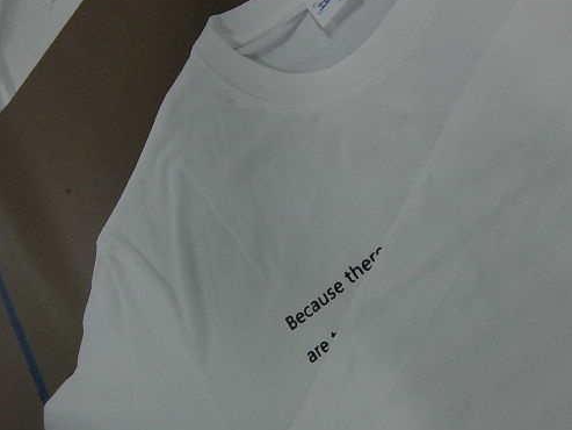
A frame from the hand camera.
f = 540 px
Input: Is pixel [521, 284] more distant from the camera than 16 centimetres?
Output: yep
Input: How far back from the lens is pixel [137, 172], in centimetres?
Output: 40.4
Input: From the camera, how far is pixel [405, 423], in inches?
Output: 11.4
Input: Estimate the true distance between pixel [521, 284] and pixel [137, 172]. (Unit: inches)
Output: 10.9
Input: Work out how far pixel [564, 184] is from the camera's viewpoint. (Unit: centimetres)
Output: 25.5
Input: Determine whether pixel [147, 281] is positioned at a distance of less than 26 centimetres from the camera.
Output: nope
